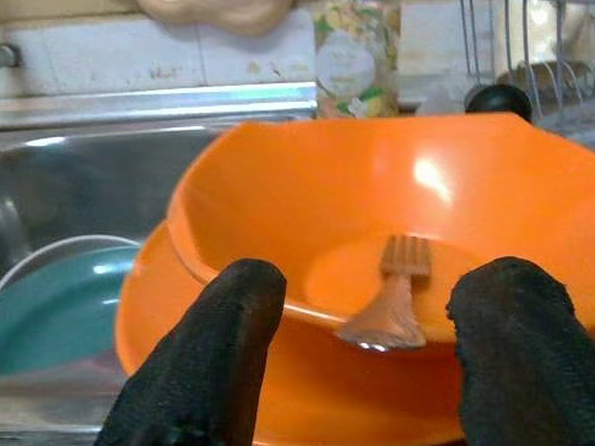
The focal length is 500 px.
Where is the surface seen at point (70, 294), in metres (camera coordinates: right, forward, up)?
(-0.200, 0.446, -0.064)

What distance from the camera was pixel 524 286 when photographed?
8.3 cm

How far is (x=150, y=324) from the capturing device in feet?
0.678

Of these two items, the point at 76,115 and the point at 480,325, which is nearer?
the point at 480,325

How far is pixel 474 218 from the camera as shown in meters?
0.249

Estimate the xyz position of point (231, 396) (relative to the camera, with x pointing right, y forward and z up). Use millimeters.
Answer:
(-9, 66, -23)

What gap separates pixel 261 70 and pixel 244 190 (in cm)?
39.1

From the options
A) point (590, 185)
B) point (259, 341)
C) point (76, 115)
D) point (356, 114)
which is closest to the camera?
point (259, 341)

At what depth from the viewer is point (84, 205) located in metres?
0.578

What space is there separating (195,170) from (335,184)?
0.080 m

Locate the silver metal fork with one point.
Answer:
(393, 295)

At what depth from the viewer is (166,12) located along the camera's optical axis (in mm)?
566

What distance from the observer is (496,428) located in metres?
0.073

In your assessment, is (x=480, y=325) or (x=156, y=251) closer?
(x=480, y=325)

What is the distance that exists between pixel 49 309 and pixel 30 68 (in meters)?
0.347

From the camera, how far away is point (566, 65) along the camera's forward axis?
1.407ft

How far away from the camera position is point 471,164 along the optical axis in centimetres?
26.0

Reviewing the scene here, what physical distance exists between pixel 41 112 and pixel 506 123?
560 millimetres
